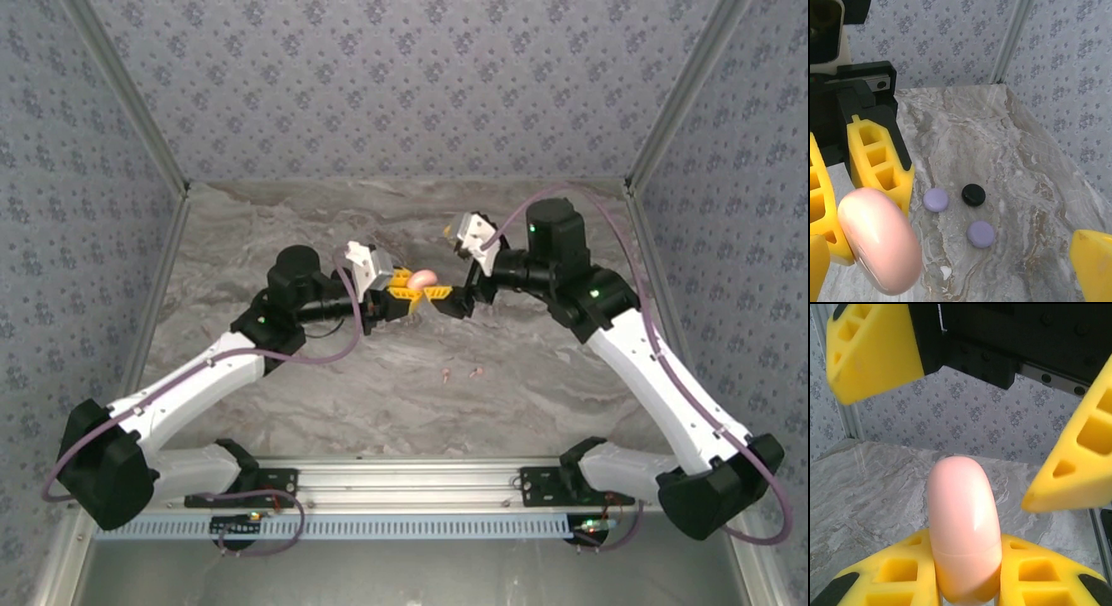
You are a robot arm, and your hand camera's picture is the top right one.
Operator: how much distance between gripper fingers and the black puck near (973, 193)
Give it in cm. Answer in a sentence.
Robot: The separation between the fingertips and the black puck near (973, 193) measures 41.1 cm.
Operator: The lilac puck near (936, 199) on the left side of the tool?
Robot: Yes.
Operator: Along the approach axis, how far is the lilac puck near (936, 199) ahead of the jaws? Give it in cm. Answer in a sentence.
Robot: The along-axis distance from the fingertips to the lilac puck near (936, 199) works out to 32.0 cm.
